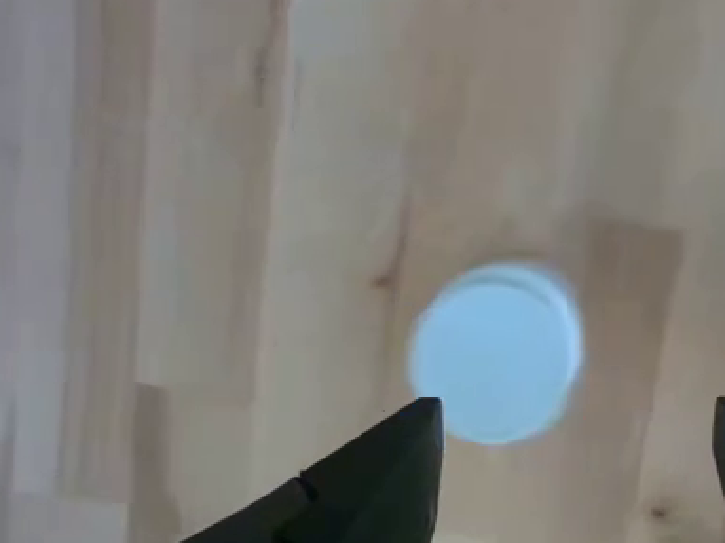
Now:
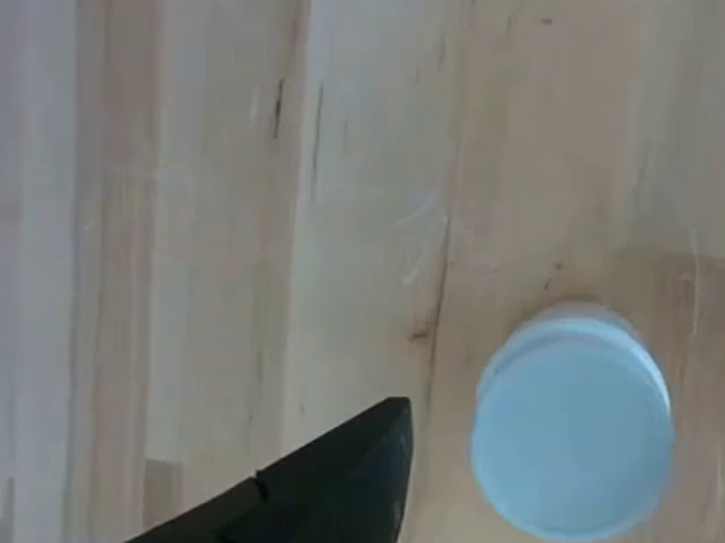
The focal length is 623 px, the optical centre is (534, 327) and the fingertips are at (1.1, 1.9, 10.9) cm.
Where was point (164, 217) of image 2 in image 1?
[154, 165]
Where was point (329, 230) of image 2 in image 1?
[303, 186]
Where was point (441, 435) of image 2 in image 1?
[395, 364]
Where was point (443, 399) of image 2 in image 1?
[398, 336]
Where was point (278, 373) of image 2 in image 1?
[255, 311]
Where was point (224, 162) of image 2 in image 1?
[211, 119]
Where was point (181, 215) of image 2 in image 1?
[170, 165]
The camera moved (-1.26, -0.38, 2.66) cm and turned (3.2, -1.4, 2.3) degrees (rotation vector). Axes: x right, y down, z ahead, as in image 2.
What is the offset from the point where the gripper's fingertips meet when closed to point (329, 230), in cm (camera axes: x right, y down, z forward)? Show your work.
Same point in image 1: (303, 186)
Lens distortion: small
With the camera's turn undone = (303, 186) rotated by (-3.2, 1.4, -2.3) degrees = (318, 232)
Disparity in x = 318 - 329 = -11 px
Pixels from centre = 318 - 534 = -216 px
Depth = (focal length * move right - pixels from centre * move ahead) / disparity = (623 * (-1.26) - (-216) * 2.66) / (-11) = (-784.98 - (-574.56)) / (-11) = -210.42 / (-11) = 19.1 cm
Right of the camera = (x - centre x) * depth / focal length = (329 - 534) * 19.1 / 623 = -6.3 cm
Down from the camera = (y - centre y) * depth / focal length = (230 - 327) * 19.1 / 623 = -3.0 cm
From the fingertips = (right, down, depth) - fingertips = (-6.3, -3.0, 19.1) - (1.1, 1.9, 10.9) = (-7.4, -4.9, 8.2) cm
Would closing now pinch that exact spot? no
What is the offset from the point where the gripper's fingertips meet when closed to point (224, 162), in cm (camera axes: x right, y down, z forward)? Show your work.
Same point in image 1: (211, 119)
Lens distortion: small
With the camera's turn undone = (211, 119) rotated by (-3.2, 1.4, -2.3) degrees = (228, 172)
Disparity in y = 172 - 162 = 10 px
Pixels from centre = 172 - 327 = -155 px
Depth = (focal length * move down - pixels from centre * move ahead) / disparity = (623 * (-0.38) - (-155) * 2.66) / 10 = (-236.74 - (-412.3)) / 10 = 175.56 / 10 = 17.6 cm
Right of the camera = (x - centre x) * depth / focal length = (224 - 534) * 17.6 / 623 = -8.8 cm
Down from the camera = (y - centre y) * depth / focal length = (162 - 327) * 17.6 / 623 = -4.7 cm
From the fingertips = (right, down, depth) - fingertips = (-8.8, -4.7, 17.6) - (1.1, 1.9, 10.9) = (-9.9, -6.6, 6.7) cm
Would closing now pinch that exact spot? no
